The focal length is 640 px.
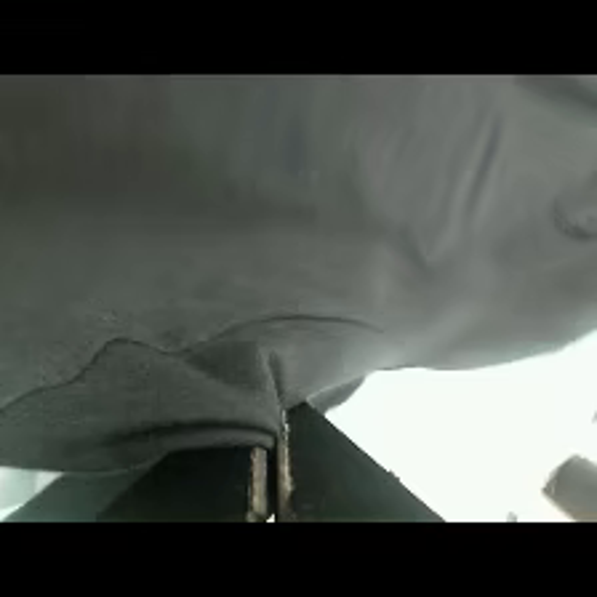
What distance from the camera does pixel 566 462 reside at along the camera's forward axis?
695 mm

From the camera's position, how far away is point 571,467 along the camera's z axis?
2.291 feet
